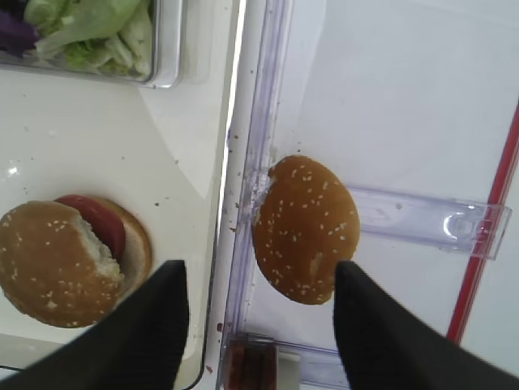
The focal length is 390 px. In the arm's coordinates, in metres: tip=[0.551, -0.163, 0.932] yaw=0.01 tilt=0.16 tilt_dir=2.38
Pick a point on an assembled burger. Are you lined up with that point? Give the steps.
Assembled burger: pixel (68, 260)
Going straight down, the gripper lands at: (281, 192)
Gap right in the image: about -0.125 m
Gap up in the image: about -0.045 m
Image right, in the arm's axes = (cos(yaw), sin(yaw)) = (cos(0.01), sin(0.01)) = (1.000, 0.010)
Image up, in the arm's axes = (-sin(yaw), cos(yaw)) = (-0.010, 1.000)
Move = gap right * image right + gap up * image up = -0.125 * (1.000, 0.010) + (-0.045) * (-0.010, 1.000) = (-0.125, -0.046) m
New position = tip + move = (0.551, -0.163) + (-0.125, -0.046) = (0.426, -0.209) m
Length of the move = sqrt((-0.125)^2 + (-0.046)^2) = 0.133 m
Lined up (within 0.02 m)? 0.133 >= 0.02, so no
